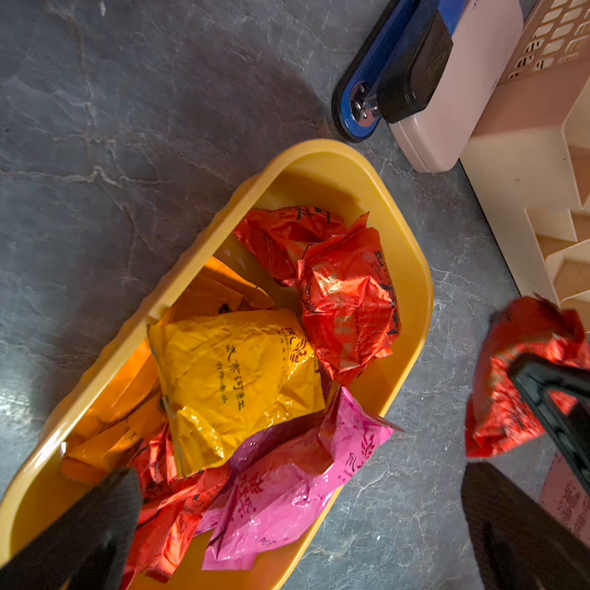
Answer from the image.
1. How far does the TCP still need to travel forward to reach the level of the shallow mustard-yellow plastic storage box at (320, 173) (mm)?
149
2. Going 40 millimetres along the direction the fingers point: short of the orange-yellow packet at (239, 367) still? True or false?
true
3. What left/right and up/down correction puts the shallow mustard-yellow plastic storage box dead ahead of the jaws (mm)? Count right and down as positive.
11, -53
4. Can you see if the orange-yellow packet at (239, 367) is left of the fingertips? True or false?
true
